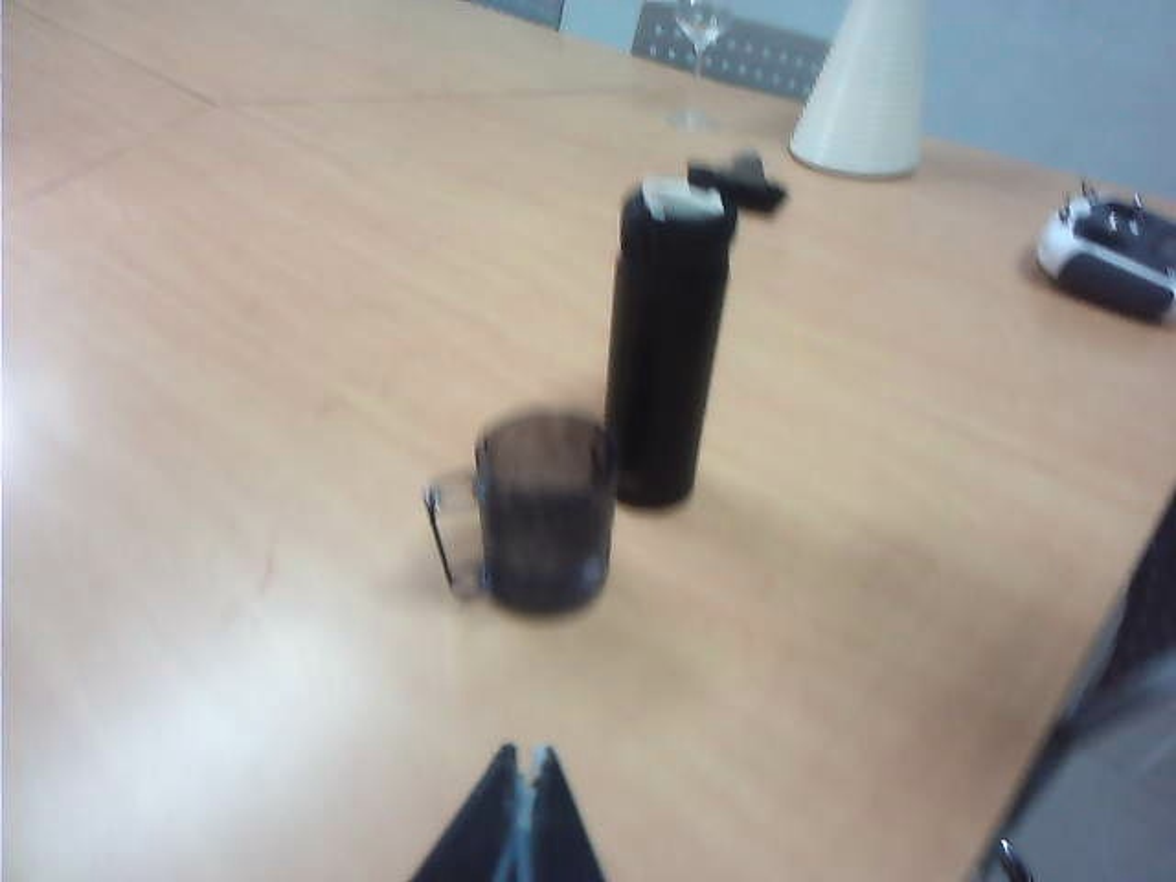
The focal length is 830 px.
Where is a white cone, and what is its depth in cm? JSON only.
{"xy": [862, 89], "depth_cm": 100.3}
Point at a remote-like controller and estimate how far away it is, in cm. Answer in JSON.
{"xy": [1108, 256], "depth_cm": 78.2}
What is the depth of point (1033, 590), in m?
0.50
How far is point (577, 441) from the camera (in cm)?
46.4
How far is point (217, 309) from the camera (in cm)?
71.5
